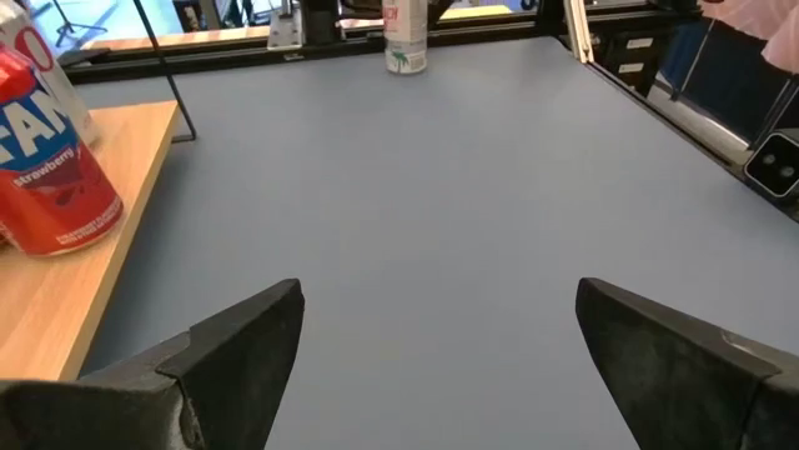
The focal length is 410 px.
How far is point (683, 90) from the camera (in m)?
2.452
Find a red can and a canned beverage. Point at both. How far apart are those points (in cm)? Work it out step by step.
Red can: pixel (50, 163), depth ≈ 23.2 cm
Canned beverage: pixel (406, 45), depth ≈ 58.8 cm
Difference across the image ≈ 31.1 cm
Depth difference = 58.8 − 23.2 = 35.6 cm
Distance = √(difference across the image² + depth difference²) = √(31.1² + 35.6²) = 47.3 cm
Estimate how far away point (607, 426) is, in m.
0.231
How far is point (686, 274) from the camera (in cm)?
32.2
